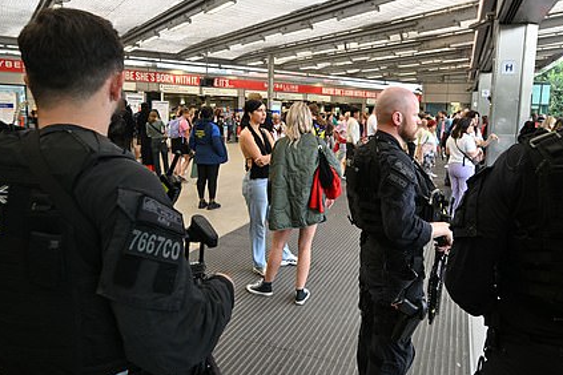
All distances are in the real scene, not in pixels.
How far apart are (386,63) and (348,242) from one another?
16.1m

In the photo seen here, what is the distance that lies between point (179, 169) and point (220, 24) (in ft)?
13.4

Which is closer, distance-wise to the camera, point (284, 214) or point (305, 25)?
point (284, 214)

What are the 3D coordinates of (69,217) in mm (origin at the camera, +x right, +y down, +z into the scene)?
(-438, 59, 896)

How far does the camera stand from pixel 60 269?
2.95ft

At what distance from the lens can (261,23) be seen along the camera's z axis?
32.4 feet

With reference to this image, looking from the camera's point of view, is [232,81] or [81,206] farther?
[232,81]

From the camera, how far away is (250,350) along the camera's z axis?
9.10ft

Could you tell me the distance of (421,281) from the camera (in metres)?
1.90

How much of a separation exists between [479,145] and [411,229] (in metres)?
4.95

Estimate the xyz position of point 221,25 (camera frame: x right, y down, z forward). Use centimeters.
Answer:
(-154, -425, 1039)

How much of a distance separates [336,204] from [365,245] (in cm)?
498

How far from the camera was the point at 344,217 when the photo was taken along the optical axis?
6.11m

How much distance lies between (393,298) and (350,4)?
22.7ft

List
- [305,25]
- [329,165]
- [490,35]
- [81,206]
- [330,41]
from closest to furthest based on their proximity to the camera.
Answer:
[81,206], [329,165], [490,35], [305,25], [330,41]

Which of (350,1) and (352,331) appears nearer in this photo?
(352,331)

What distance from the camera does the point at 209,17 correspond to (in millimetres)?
9434

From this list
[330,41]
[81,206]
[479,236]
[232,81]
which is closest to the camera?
[81,206]

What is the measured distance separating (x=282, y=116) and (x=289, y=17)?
6.51 m

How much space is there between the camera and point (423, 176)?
1.90m

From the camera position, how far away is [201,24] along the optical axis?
1033 cm

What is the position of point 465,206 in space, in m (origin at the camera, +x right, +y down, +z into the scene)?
(0.58, 0.06, 1.20)

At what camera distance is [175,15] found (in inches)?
362
